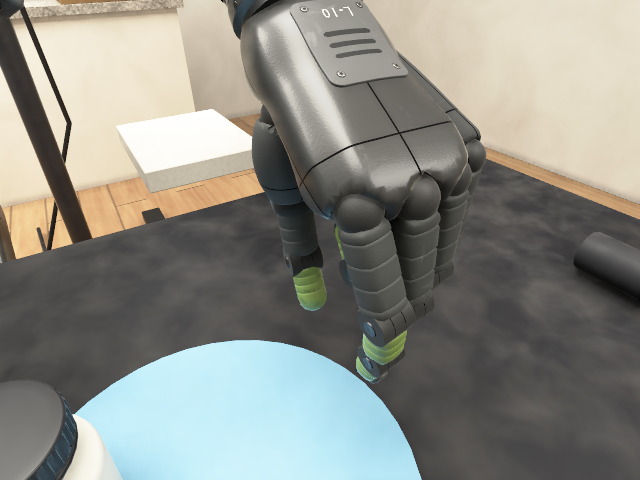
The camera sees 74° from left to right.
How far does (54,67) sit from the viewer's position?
1971 millimetres

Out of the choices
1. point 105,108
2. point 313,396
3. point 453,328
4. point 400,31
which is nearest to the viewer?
point 313,396

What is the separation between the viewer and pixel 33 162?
210.1 centimetres

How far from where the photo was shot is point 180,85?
7.500 feet

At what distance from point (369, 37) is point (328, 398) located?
0.685 ft

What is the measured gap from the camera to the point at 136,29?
2.067m

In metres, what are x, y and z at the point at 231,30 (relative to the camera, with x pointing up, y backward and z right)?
(1.476, -2.998, -0.624)

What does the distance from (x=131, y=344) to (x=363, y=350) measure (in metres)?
0.218

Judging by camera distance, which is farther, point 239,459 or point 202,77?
point 202,77

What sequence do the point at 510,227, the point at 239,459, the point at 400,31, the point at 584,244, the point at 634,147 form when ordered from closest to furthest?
the point at 239,459, the point at 584,244, the point at 510,227, the point at 634,147, the point at 400,31

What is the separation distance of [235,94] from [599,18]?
2.306m

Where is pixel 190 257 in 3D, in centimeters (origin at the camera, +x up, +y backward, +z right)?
(-1.7, -41.2, -12.5)

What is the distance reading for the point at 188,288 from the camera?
372 mm

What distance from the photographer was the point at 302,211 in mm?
203

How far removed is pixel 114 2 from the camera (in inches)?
76.78

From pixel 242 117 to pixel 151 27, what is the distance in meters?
1.235

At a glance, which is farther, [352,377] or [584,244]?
[584,244]

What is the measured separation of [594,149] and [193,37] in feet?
8.296

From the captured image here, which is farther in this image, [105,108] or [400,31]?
[400,31]

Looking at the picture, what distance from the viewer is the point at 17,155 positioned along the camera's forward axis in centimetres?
205.4

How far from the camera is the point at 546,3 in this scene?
6.813 ft

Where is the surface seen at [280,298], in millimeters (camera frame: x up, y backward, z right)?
(-49, -357, -33)

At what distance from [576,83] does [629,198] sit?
1.992 ft
